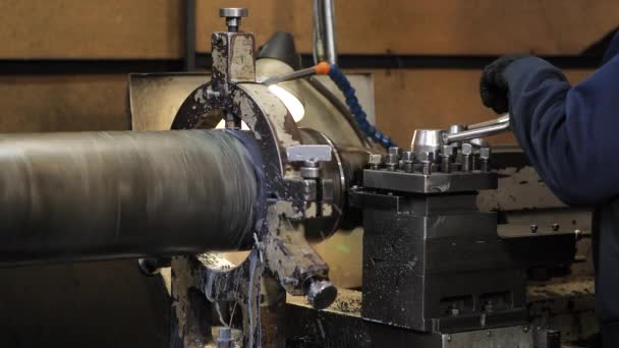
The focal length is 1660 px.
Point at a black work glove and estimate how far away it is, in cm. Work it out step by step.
Location: (497, 83)
Endpoints: (492, 109), (503, 56)
Span in the image = √((503 − 492)² + (109 − 56)²) = 54 px
Physical span ≈ 10.2 cm
Depth = focal length × physical span ÷ span in the image = 1660 × 10.2 ÷ 54 = 313.6 cm
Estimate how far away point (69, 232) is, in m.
2.721
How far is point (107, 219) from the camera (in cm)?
274.5
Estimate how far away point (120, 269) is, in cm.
362.7
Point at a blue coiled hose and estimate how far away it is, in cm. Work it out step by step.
Location: (357, 108)
Endpoints: (330, 66), (385, 148)
Span in the image = √((385 − 330)² + (148 − 66)²) = 99 px
Physical span ≈ 21.7 cm
Depth = focal length × physical span ÷ span in the image = 1660 × 21.7 ÷ 99 = 363.9 cm
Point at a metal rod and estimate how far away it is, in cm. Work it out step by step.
Location: (476, 132)
Endpoints: (443, 139), (508, 126)
Span in the image = √((508 − 443)² + (139 − 126)²) = 66 px
Physical span ≈ 12.0 cm
Depth = focal length × physical span ÷ span in the image = 1660 × 12.0 ÷ 66 = 301.8 cm
